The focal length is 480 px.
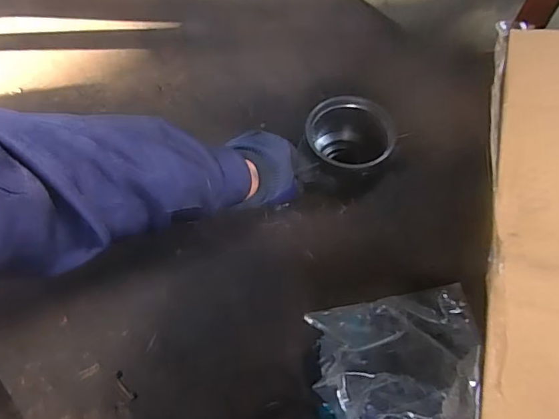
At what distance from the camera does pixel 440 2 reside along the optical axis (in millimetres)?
1081

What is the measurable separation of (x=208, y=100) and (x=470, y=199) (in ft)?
1.454

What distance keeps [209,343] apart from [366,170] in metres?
0.289

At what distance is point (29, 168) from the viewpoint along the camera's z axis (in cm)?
28.5

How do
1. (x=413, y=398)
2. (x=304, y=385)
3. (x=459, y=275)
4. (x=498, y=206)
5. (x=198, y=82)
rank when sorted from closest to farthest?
(x=498, y=206) < (x=413, y=398) < (x=304, y=385) < (x=459, y=275) < (x=198, y=82)

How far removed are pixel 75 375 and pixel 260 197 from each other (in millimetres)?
307

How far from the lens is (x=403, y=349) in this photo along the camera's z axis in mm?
502

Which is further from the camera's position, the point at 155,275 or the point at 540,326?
the point at 155,275

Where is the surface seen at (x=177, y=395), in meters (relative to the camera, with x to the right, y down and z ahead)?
(-0.118, 0.216, 0.548)

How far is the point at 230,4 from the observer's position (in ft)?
2.952

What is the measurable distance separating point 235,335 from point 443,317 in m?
0.250

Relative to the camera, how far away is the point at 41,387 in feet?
1.823

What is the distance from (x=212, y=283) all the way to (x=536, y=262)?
16.13 inches

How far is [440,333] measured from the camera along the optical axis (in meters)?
0.535

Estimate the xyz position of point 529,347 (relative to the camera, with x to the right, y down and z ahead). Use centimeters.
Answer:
(15.0, 8.3, 28.8)

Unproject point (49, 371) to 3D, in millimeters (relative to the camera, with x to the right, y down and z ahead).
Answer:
(-275, 193, 562)

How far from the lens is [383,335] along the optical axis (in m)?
0.496

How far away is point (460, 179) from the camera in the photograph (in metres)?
0.664

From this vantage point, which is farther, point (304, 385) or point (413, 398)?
point (304, 385)

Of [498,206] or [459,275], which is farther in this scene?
[459,275]

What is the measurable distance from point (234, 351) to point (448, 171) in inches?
15.05

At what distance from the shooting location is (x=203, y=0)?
35.77 inches

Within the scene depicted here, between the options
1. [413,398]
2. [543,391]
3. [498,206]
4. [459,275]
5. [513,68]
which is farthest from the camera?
[459,275]
